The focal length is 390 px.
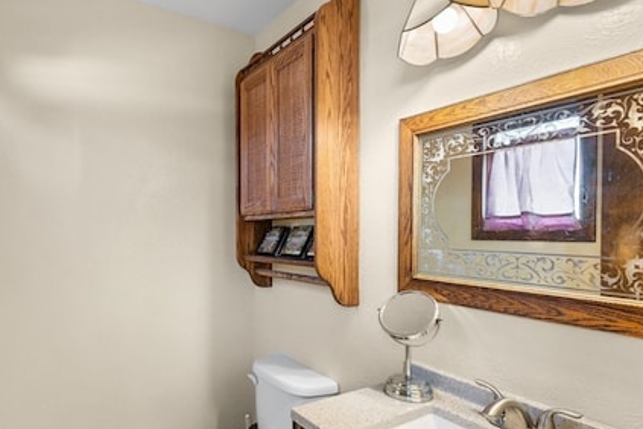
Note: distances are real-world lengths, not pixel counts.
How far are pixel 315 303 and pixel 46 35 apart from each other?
171 cm

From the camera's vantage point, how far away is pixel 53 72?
1.60m

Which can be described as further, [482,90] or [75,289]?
[75,289]

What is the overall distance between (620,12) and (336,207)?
0.90 m

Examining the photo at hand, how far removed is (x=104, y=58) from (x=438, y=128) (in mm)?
1527

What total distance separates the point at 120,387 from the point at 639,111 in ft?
6.89

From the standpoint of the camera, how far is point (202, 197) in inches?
80.2

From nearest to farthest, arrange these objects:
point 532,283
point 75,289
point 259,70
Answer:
point 532,283, point 75,289, point 259,70

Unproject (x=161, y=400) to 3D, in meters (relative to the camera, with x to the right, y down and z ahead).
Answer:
(-0.83, 0.96, 1.83)

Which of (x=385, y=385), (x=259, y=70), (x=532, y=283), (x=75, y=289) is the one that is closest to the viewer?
(x=532, y=283)

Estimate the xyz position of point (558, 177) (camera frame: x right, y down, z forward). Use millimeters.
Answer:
(579, -87, 1107)

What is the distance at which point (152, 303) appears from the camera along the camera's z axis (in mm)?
1826

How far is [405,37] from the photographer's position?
1331 mm

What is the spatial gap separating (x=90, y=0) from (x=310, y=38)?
1086 millimetres

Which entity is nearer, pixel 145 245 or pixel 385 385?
pixel 385 385

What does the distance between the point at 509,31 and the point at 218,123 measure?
1405 millimetres

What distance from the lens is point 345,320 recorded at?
1631 millimetres

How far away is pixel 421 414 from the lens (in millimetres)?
1210

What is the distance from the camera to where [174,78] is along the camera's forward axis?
1.96 metres

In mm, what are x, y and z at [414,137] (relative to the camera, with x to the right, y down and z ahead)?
(295, -254, 1414)

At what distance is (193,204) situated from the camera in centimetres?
200

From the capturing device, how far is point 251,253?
82.4 inches

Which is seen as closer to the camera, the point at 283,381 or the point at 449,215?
the point at 449,215
